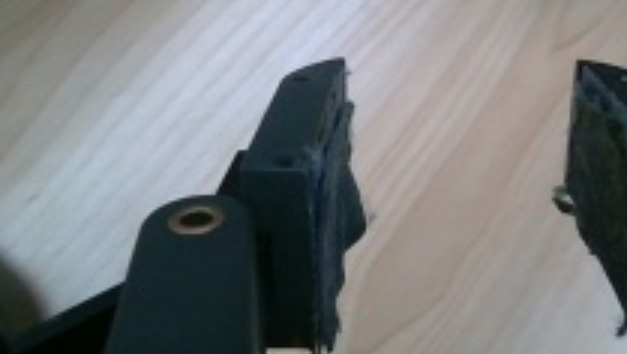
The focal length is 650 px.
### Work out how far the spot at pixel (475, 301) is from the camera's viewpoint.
19.4cm.

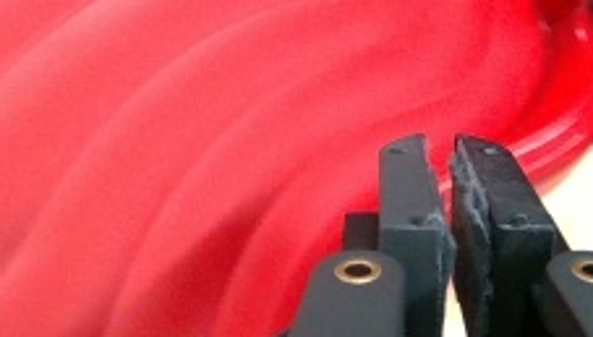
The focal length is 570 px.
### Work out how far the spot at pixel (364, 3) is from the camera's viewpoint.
15.4cm.

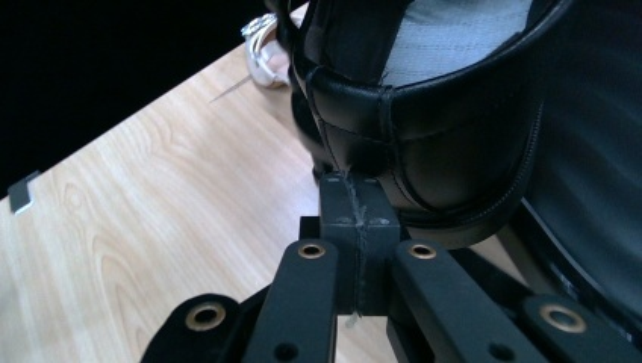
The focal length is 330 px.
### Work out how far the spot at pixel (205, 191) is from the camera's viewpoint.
33.2cm.

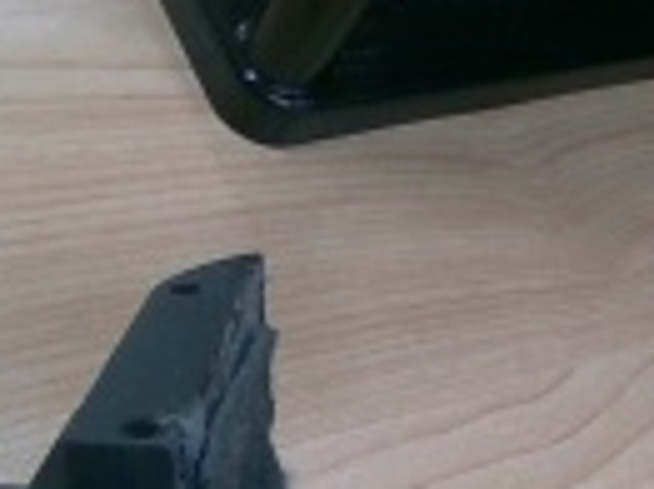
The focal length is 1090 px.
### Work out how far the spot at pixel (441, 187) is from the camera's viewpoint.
23.5cm.

